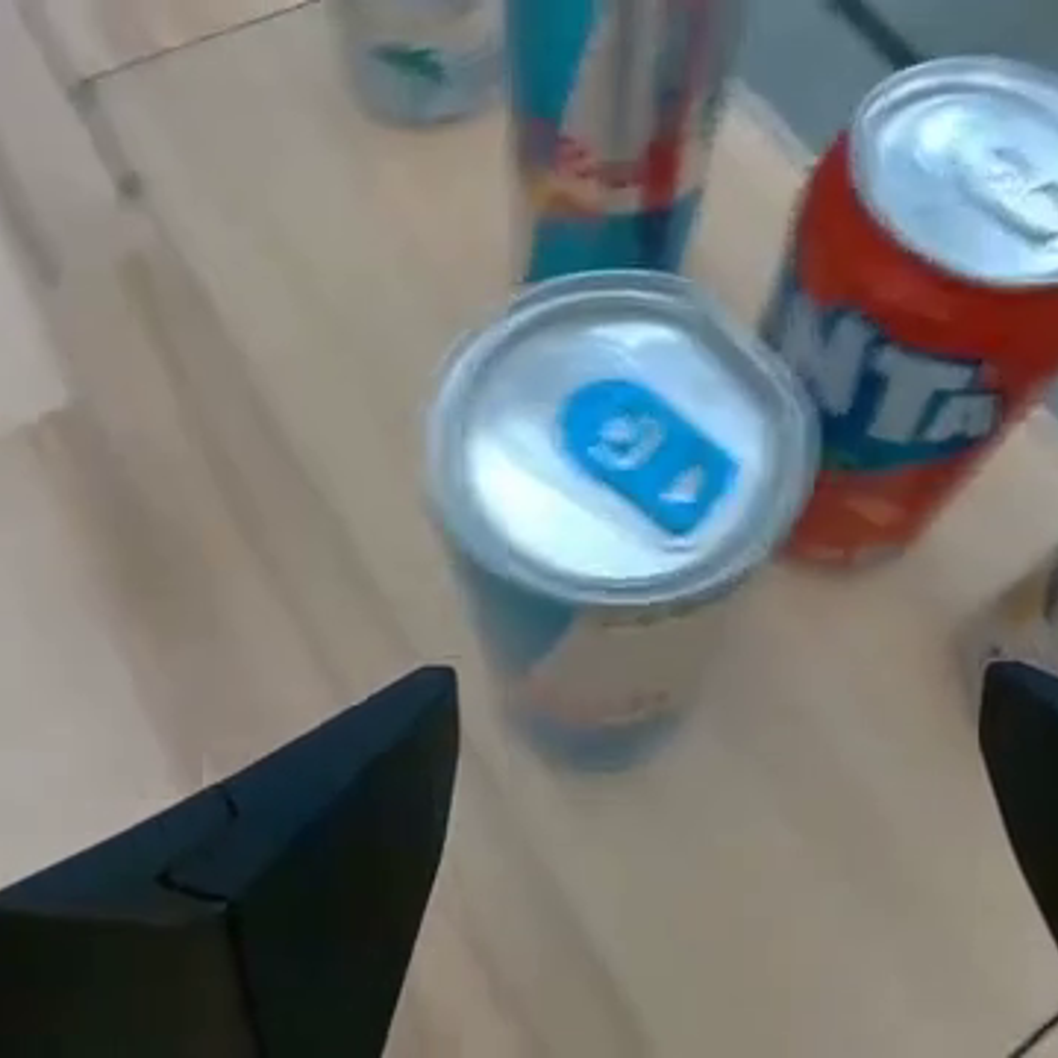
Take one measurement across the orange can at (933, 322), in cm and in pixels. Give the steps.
Actual span ≈ 5.8 cm
Opposite edges: (797, 224), (1038, 398)
Span in pixels = sqrt((1038 - 797)^2 + (398 - 224)^2) = 297 px
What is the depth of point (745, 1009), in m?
0.227
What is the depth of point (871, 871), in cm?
24.3
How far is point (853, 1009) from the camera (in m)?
0.230
